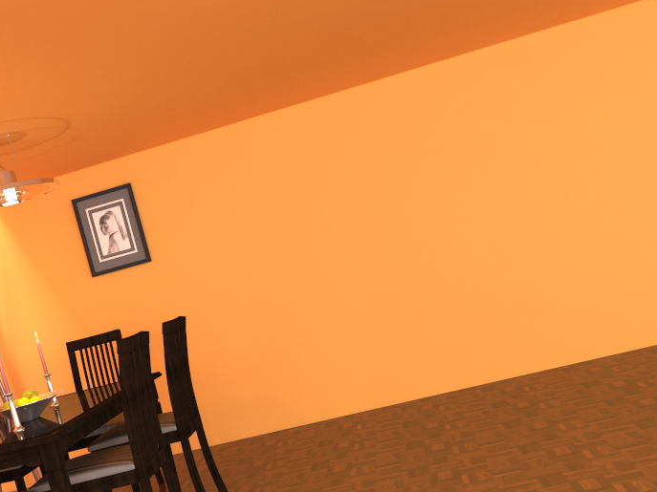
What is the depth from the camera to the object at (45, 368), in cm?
352.4
